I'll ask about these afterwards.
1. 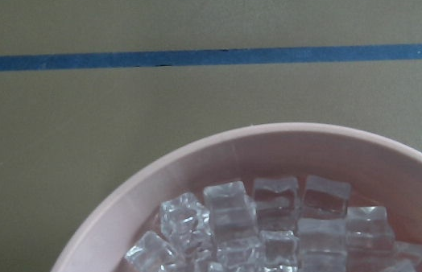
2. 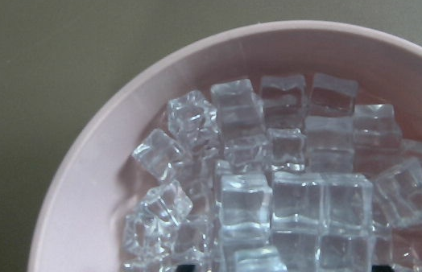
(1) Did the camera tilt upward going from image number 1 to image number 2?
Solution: no
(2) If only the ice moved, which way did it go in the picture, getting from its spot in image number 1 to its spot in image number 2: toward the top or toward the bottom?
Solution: toward the top
